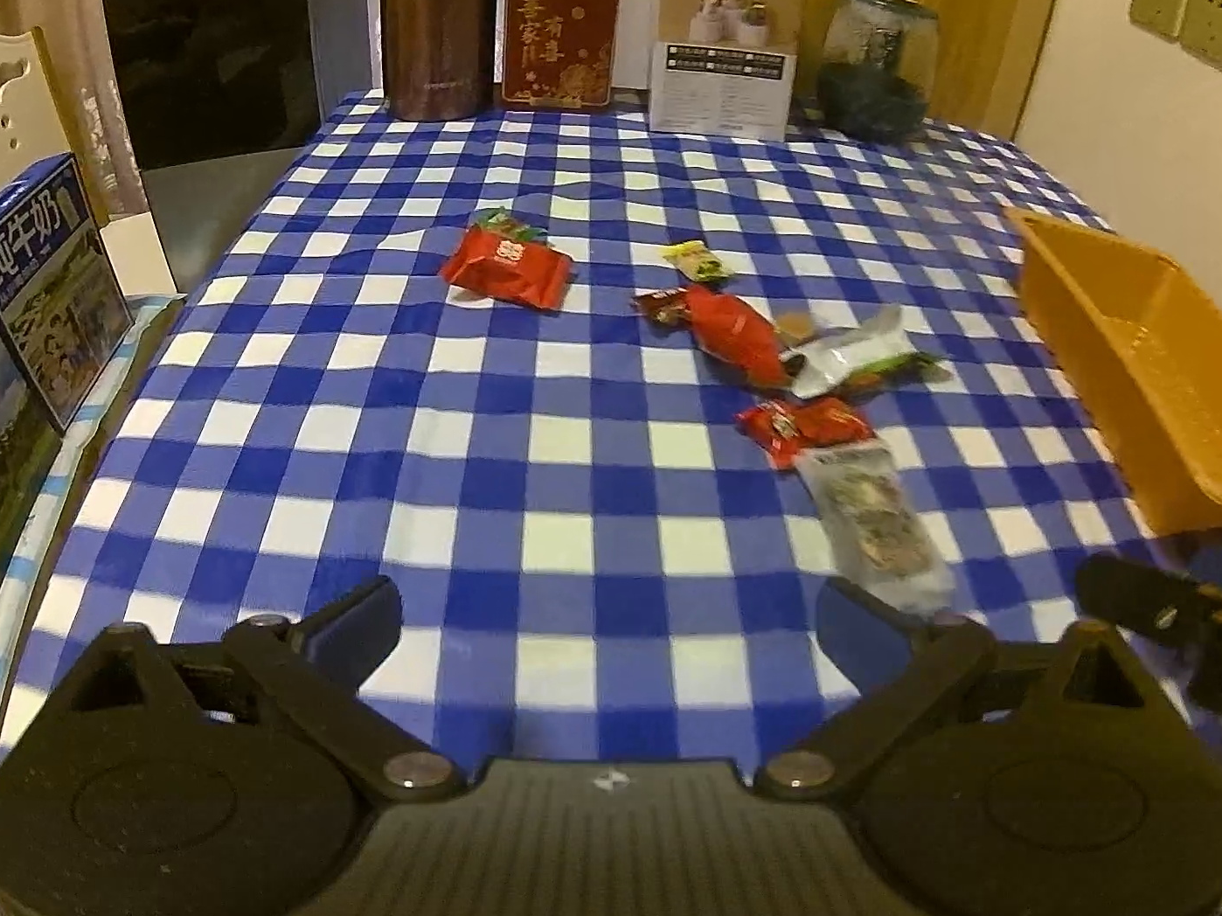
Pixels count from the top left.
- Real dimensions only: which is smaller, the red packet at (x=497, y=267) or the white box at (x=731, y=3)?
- the red packet
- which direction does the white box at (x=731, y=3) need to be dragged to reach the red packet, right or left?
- left
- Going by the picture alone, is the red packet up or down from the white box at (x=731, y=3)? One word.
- down
